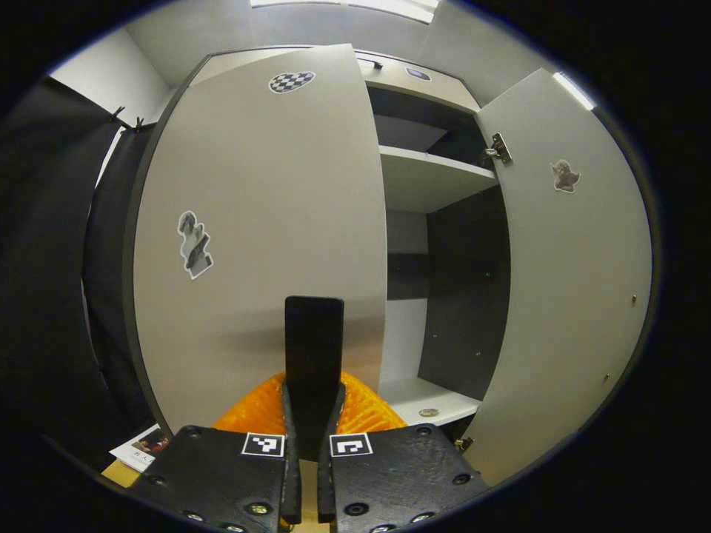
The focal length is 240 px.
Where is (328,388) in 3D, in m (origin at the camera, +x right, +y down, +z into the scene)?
(-0.011, 0.070, 0.105)

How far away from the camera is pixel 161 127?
162 millimetres

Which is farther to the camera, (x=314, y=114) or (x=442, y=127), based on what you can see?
(x=442, y=127)

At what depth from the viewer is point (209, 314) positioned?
0.183 meters

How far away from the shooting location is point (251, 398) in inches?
3.59

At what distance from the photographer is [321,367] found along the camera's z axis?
0.347 ft

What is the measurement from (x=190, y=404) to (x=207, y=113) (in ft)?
1.265

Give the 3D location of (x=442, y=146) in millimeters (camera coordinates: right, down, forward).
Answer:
(201, -290, 430)

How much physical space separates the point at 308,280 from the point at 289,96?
0.249 m

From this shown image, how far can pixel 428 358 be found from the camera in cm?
53.7

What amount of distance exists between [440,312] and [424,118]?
0.455 metres

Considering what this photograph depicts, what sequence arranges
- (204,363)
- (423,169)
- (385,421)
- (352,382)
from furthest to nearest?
(423,169)
(204,363)
(352,382)
(385,421)

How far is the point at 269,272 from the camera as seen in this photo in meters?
0.199

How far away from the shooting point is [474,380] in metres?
0.359

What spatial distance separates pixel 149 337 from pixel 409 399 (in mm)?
481

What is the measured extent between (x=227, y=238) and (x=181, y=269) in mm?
57

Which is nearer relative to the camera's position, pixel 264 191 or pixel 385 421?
pixel 385 421

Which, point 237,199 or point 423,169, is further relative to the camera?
point 423,169

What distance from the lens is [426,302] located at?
1.861ft

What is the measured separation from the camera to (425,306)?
567 mm

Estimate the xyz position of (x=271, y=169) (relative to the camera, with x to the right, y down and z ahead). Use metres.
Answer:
(-0.077, -0.108, 0.200)

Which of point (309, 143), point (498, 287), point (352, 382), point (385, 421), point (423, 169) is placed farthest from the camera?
point (498, 287)

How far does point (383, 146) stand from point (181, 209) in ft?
0.787
